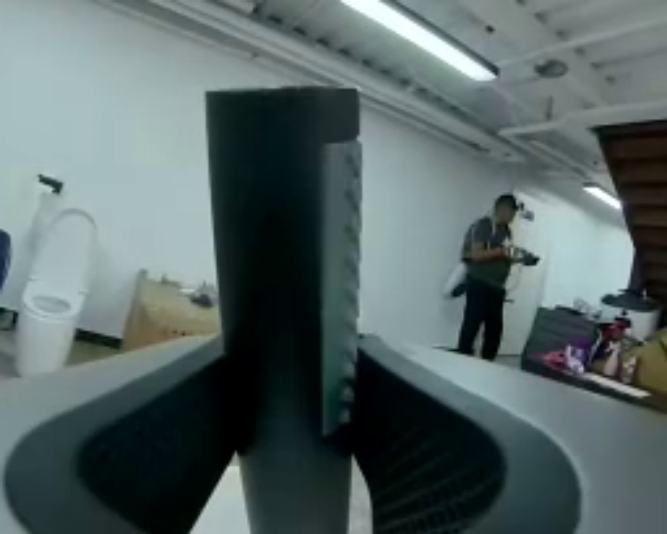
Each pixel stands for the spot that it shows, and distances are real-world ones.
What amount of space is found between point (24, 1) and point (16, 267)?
1985mm

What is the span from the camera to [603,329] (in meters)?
2.708

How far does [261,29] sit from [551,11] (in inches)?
76.86

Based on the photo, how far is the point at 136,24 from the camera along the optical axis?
93.17 inches

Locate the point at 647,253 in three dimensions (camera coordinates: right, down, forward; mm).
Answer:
(3354, 52, 3747)

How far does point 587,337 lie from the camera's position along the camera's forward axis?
2717 mm

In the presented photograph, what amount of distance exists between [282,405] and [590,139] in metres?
4.096

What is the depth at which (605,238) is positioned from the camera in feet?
19.565

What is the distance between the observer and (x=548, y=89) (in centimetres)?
291.0

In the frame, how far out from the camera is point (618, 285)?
6.463m

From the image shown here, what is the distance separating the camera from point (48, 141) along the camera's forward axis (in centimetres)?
230.4

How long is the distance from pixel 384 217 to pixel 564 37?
2.183m

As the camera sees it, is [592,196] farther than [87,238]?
Yes

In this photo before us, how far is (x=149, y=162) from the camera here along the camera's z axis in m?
2.687

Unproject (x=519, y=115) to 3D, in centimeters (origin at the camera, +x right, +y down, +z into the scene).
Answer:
(175.5, -130.6, 329.1)

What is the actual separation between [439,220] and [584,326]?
1798mm

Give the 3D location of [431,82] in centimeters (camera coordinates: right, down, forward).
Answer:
(96.0, -169.9, 339.1)

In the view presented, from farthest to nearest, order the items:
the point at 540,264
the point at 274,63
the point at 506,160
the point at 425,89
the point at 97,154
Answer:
1. the point at 540,264
2. the point at 506,160
3. the point at 425,89
4. the point at 274,63
5. the point at 97,154

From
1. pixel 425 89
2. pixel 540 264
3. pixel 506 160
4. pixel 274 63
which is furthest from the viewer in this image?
pixel 540 264

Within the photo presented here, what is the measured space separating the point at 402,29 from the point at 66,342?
2734 mm

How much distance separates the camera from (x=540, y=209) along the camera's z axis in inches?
193.46

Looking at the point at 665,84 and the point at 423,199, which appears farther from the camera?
the point at 423,199

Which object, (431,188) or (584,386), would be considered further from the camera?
(431,188)
